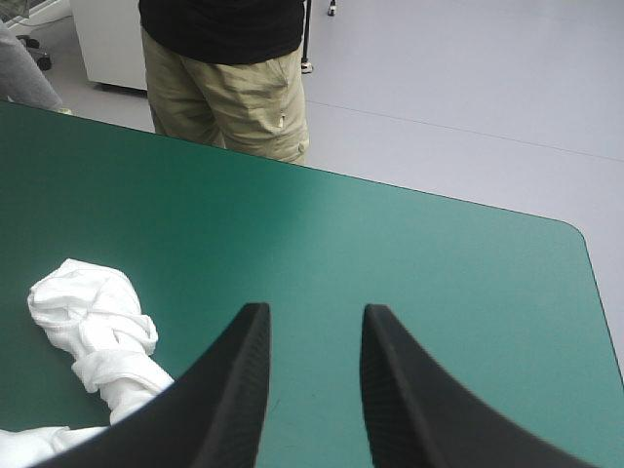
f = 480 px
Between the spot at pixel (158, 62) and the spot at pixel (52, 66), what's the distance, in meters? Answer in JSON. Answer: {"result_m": 2.041}
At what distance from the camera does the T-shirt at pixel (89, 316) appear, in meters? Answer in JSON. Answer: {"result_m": 0.520}
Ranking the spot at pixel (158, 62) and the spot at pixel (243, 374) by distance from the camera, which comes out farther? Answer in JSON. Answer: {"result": "spot at pixel (158, 62)"}
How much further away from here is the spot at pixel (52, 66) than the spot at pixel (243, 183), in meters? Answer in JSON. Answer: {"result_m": 1.899}
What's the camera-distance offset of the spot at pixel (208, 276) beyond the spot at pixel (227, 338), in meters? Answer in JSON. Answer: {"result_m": 0.516}
